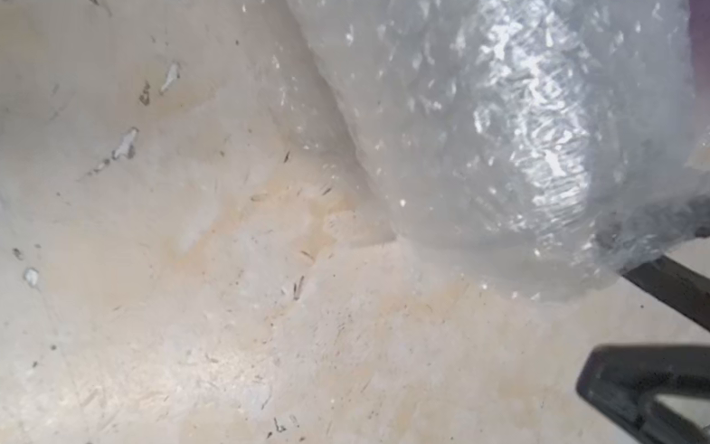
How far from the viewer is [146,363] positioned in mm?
179

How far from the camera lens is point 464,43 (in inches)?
5.73

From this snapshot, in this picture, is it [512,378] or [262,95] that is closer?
[262,95]

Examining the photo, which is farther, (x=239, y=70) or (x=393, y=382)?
(x=393, y=382)

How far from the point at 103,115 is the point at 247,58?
0.158ft

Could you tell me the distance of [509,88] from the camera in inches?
5.85

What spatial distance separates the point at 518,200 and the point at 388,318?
0.11m

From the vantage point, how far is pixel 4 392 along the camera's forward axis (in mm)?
151

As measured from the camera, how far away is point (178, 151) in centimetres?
17.5

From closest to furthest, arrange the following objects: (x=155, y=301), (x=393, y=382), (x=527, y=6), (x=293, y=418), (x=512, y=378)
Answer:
(x=527, y=6), (x=155, y=301), (x=293, y=418), (x=393, y=382), (x=512, y=378)

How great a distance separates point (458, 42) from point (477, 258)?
5.4 centimetres

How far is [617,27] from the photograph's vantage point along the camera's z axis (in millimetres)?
151

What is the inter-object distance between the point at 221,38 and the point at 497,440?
0.24 metres

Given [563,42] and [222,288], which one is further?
[222,288]

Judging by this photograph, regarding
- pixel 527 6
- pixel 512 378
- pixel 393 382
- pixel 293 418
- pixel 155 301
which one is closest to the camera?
pixel 527 6

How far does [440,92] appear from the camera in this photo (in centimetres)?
15.2

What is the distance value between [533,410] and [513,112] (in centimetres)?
23.6

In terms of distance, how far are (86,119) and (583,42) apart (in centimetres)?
12.1

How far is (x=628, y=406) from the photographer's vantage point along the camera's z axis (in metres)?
0.15

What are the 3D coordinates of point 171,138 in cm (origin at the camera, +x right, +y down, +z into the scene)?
(-5.4, -2.2, 17.4)

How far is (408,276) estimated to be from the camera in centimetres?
25.5

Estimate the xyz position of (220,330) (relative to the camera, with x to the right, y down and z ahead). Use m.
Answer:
(-0.046, 0.034, 0.197)

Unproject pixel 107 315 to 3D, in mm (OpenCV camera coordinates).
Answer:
(-73, 26, 168)
